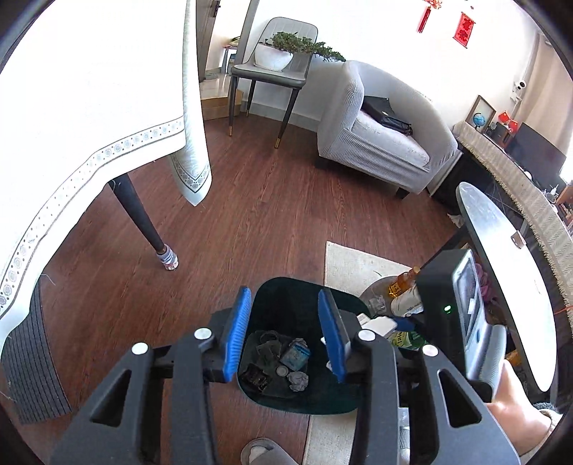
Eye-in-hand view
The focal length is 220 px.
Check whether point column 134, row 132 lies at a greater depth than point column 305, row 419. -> No.
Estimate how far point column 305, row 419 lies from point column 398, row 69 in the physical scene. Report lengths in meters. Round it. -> About 1.91 meters.
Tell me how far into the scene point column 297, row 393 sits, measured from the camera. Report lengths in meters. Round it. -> About 0.47 meters.
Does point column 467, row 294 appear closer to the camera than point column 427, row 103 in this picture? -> Yes.
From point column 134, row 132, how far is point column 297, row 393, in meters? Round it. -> About 0.64 meters.
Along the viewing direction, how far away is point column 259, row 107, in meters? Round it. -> About 1.47 meters.
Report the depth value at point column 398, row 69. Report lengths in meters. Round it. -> About 1.05 meters.
